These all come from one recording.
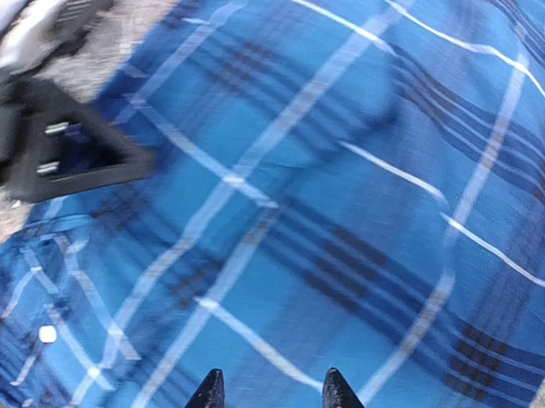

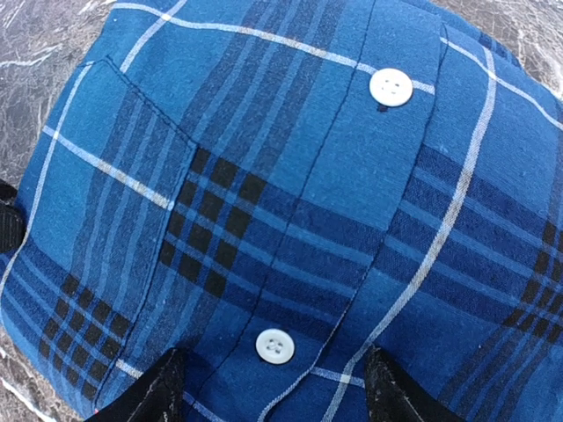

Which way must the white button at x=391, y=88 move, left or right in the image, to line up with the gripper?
left
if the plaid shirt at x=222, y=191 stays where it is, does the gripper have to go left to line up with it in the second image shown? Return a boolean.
true
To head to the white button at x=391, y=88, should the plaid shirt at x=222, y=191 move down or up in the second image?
up
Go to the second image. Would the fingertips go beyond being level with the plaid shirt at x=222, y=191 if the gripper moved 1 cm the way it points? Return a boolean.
false
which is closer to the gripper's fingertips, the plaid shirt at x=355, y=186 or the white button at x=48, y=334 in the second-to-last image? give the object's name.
the plaid shirt
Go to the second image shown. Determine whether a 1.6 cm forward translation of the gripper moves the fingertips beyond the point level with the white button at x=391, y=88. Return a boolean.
false
